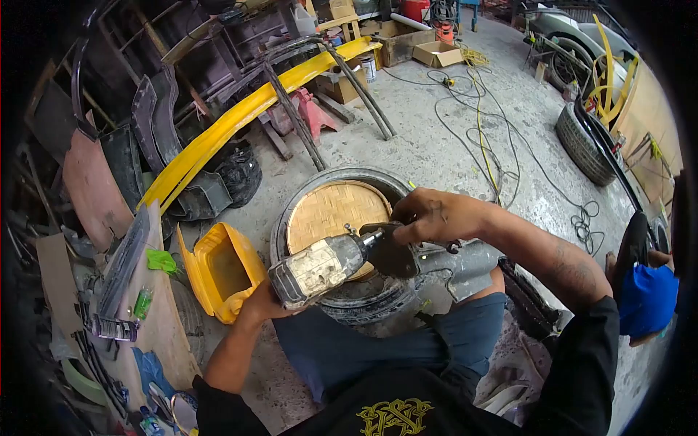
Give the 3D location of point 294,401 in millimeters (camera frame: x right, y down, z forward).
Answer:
(-242, 784, 753)

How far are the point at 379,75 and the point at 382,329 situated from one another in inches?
71.12

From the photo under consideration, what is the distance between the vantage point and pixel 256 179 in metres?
1.190

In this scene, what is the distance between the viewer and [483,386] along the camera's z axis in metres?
0.634

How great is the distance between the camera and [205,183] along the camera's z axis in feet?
3.535

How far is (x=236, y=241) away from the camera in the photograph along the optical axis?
0.861 m

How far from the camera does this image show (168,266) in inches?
22.59

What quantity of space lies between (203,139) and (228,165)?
23.2 centimetres

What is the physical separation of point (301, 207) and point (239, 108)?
0.861 metres

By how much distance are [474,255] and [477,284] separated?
0.061 m

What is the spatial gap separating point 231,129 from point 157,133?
1.672 feet

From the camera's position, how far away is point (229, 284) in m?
0.898

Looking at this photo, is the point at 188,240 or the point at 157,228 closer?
the point at 157,228

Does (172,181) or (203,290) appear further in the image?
(172,181)

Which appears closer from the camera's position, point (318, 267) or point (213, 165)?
point (318, 267)

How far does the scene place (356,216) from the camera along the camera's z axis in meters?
0.685

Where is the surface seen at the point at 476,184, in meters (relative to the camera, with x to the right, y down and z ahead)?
(0.657, -0.215, 0.988)

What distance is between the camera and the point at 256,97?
1048mm

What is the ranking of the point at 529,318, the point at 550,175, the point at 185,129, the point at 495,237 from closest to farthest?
the point at 495,237
the point at 529,318
the point at 550,175
the point at 185,129

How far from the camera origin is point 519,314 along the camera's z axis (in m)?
0.664

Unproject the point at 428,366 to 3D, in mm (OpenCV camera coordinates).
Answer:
(185, 321, 415)

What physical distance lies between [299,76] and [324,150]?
516 millimetres

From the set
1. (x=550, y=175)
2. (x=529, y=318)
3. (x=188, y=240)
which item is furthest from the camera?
(x=188, y=240)
